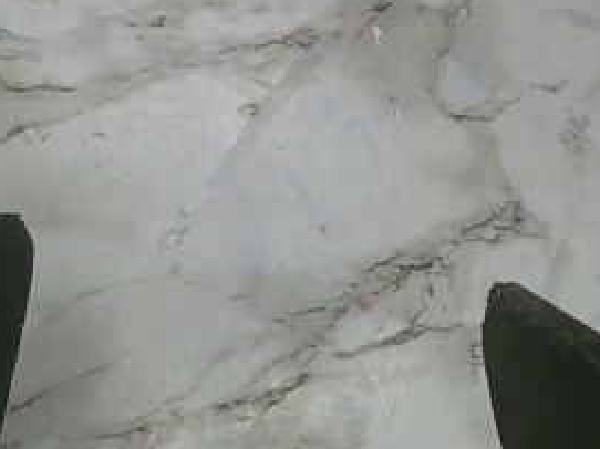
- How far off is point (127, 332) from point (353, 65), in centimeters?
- 10.6 cm
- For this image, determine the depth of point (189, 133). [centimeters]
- 24.1 cm
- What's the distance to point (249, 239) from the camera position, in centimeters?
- 24.9 cm
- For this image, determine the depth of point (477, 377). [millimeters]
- 286 mm
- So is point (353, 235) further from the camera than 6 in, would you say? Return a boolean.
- True
